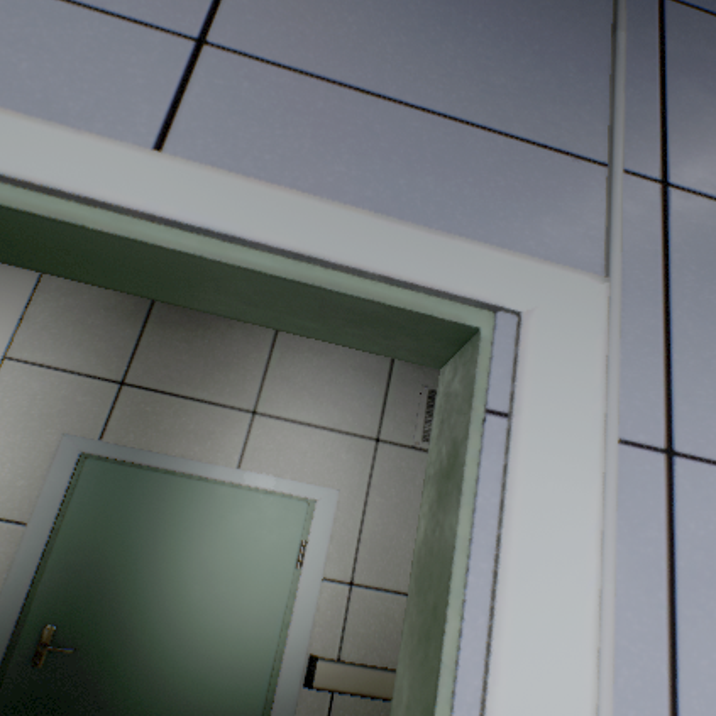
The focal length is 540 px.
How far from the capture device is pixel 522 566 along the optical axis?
67 cm

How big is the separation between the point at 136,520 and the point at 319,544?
3.91 feet

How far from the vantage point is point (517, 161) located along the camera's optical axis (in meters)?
0.90

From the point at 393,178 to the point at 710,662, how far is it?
31.6 inches

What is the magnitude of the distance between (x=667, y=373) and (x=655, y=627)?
1.19ft

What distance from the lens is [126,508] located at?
3559 millimetres

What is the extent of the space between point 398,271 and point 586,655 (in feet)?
1.80

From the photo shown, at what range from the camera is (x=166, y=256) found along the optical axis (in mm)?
778

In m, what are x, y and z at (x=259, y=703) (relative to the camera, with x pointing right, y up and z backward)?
(-0.59, -2.12, -3.31)

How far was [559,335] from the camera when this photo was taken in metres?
0.79

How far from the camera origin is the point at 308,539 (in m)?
3.66

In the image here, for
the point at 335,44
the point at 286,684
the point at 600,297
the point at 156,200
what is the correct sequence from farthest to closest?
the point at 286,684 > the point at 335,44 > the point at 600,297 > the point at 156,200

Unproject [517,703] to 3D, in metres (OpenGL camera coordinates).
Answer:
(0.18, -0.40, -0.61)

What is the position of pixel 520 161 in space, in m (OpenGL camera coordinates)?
(0.27, 0.33, -0.90)

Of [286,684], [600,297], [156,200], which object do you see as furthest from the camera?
[286,684]

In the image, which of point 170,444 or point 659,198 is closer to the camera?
point 659,198

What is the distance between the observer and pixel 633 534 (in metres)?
0.72

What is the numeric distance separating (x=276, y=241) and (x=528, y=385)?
0.41 meters

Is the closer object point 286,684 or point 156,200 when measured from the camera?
point 156,200

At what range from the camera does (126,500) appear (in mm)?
3576

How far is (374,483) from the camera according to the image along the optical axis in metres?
3.88

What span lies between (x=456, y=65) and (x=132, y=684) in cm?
368

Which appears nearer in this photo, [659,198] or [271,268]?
[271,268]
